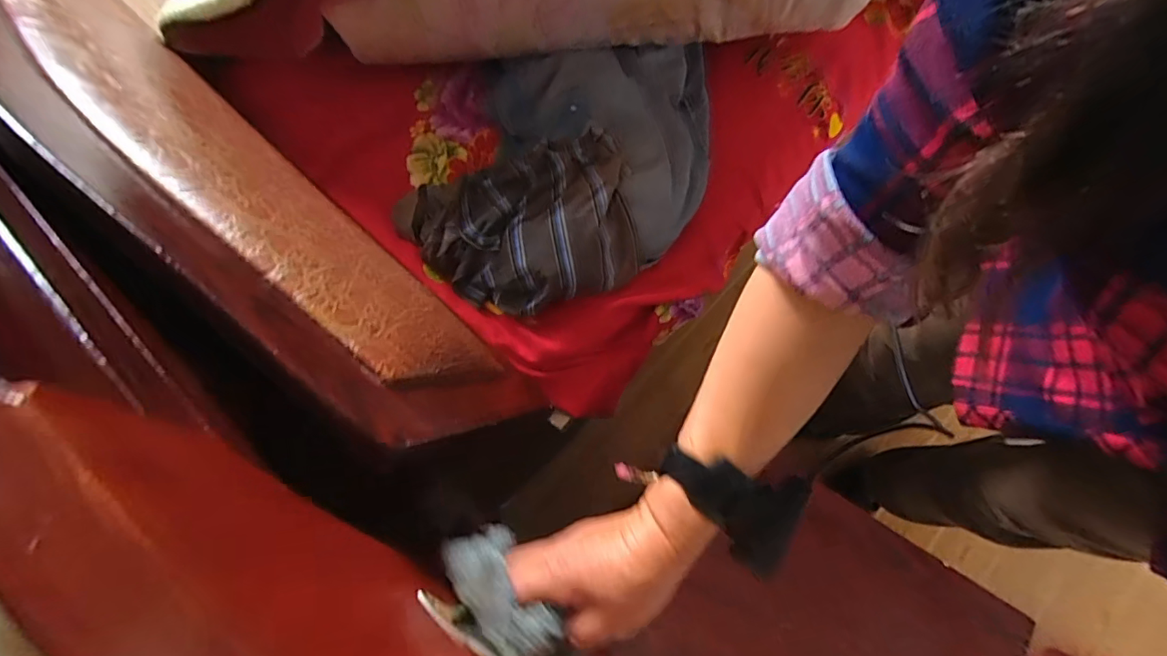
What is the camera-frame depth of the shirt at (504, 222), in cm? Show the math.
Opposite edges: (402, 236), (626, 164)
True size parallel to the image plane ≈ 31.0 cm
Size in the image = √((626 − 402)² + (236 − 164)²) = 235 px
Focal length ≈ 510 px
Depth = focal length × true size / size in the image = 510 × 31.0 / 235 = 67.3 cm
